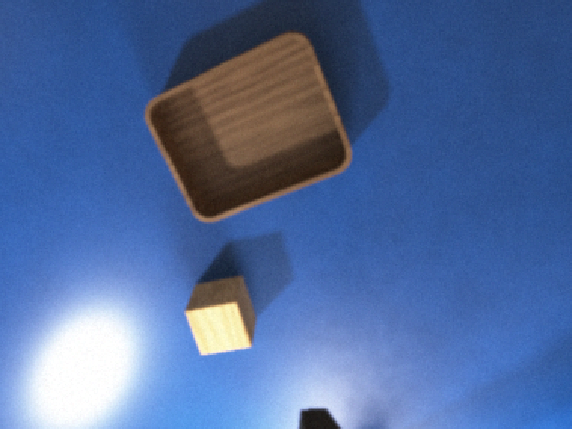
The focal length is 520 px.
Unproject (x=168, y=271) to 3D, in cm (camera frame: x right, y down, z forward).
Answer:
(-11.1, 5.3, 47.7)

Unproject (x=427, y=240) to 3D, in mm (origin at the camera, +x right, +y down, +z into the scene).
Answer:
(116, 23, 457)

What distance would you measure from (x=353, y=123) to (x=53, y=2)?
25.5cm

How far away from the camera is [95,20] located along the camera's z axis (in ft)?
1.304

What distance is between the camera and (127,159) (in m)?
0.438

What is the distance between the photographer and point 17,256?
478 millimetres

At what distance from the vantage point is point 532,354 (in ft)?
1.617

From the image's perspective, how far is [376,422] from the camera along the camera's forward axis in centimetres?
53.0

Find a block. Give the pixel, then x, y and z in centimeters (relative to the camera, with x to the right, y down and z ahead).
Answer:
[221, 316], at (-5.6, 8.7, 43.8)

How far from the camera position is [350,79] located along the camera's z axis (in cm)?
41.0

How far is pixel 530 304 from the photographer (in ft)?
1.558

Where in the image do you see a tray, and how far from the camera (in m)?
[251, 129], 0.423 m

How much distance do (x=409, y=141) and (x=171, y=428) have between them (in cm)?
38.5

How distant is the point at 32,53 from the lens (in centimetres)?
40.8
